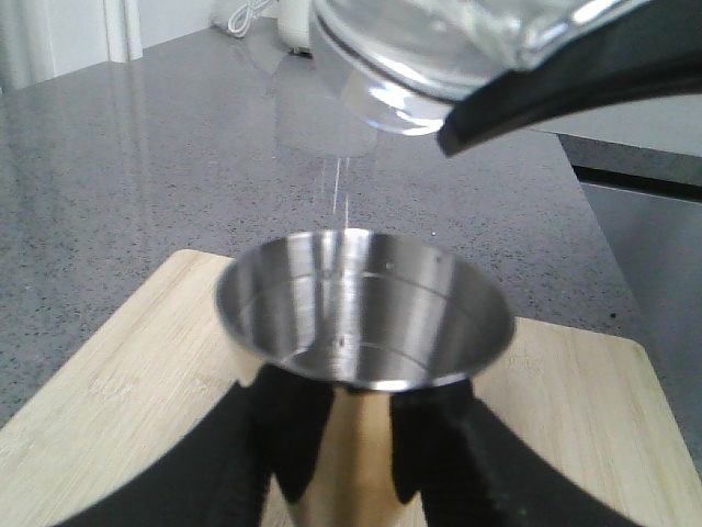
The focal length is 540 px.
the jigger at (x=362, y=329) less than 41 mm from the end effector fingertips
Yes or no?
Yes

